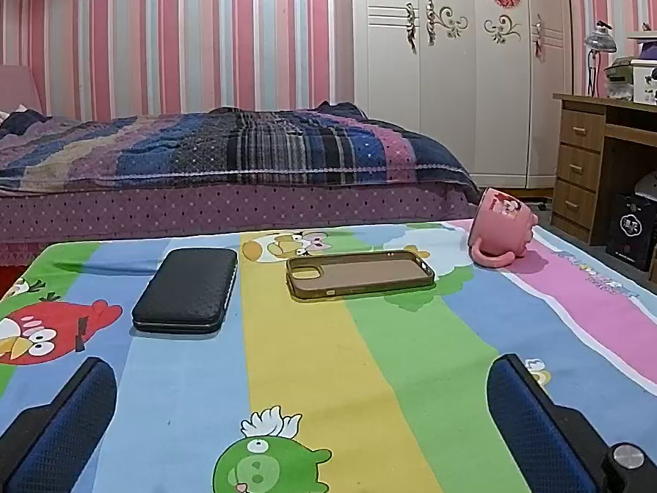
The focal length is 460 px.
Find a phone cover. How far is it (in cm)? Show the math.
Position in the image: (361, 272)
Edges: (287, 279), (432, 269)
Apparent size = √((432 - 287)² + (279 - 269)²) = 145 px
Real size ≈ 15.7 cm
Distance = focal length · real size / apparent size = 460 · 15.7 / 145 = 49.8 cm
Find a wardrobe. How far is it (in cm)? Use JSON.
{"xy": [451, 30], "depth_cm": 247.2}
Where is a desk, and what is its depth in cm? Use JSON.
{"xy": [603, 155], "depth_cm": 183.4}
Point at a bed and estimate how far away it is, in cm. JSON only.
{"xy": [166, 178], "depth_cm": 119.8}
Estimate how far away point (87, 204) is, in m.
1.195
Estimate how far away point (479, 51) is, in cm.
251.9
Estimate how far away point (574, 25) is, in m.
2.503
